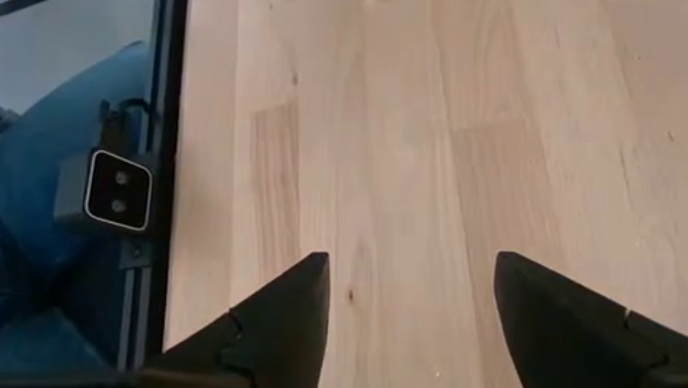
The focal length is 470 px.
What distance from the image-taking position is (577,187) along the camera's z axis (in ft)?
0.758

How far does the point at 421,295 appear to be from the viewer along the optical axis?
0.244 meters

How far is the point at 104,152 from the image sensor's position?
290 mm

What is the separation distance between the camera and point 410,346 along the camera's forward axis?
238 mm

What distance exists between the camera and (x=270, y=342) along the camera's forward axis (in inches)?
2.57

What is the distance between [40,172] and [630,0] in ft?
2.335

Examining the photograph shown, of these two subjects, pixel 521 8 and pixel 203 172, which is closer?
pixel 521 8

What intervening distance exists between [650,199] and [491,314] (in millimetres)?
94

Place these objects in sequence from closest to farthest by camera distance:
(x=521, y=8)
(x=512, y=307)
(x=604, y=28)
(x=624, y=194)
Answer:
(x=512, y=307) → (x=624, y=194) → (x=604, y=28) → (x=521, y=8)

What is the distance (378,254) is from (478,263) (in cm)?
5.4

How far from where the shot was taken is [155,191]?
318mm

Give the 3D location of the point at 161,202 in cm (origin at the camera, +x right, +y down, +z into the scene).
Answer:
(-12.1, 0.5, 32.2)

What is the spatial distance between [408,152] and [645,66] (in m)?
0.131

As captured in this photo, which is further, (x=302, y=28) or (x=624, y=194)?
(x=302, y=28)

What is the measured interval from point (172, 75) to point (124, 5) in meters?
1.634

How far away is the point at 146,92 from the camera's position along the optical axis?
360 mm

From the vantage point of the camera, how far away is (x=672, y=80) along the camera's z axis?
9.00 inches

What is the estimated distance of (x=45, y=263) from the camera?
0.698 metres

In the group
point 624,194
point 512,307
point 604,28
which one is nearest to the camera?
point 512,307

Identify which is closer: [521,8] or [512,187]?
[512,187]

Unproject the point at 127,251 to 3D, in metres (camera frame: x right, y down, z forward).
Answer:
(-0.140, 0.037, 0.316)

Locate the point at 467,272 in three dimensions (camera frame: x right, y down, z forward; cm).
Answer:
(6.3, 4.0, 23.9)

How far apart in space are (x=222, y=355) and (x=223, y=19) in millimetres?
340
